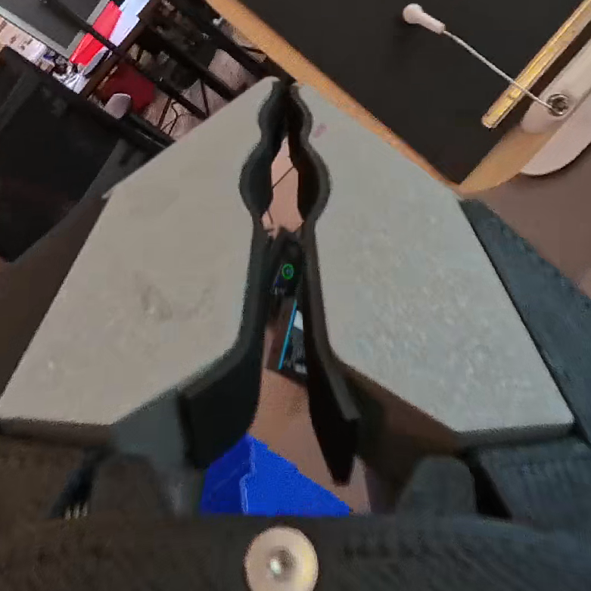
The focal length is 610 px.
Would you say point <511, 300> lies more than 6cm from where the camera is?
Yes.
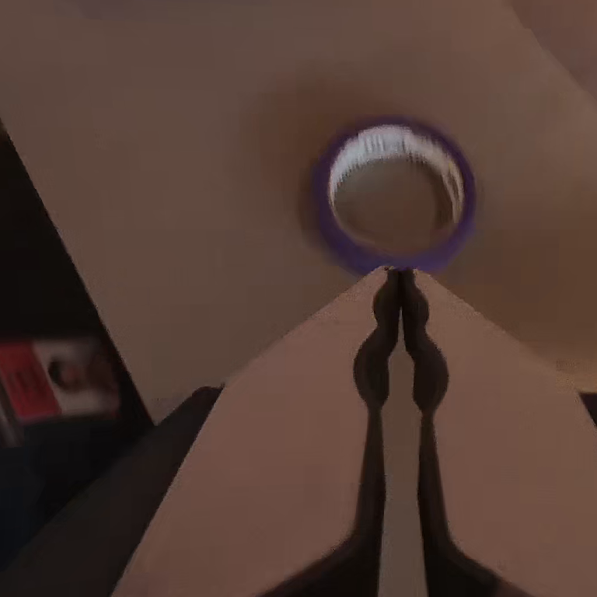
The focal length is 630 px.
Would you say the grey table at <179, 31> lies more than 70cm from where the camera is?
No.
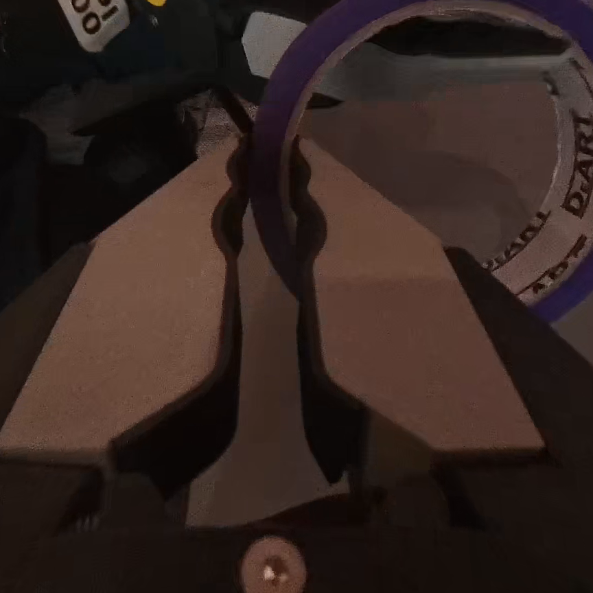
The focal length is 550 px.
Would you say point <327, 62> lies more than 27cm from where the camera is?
No.
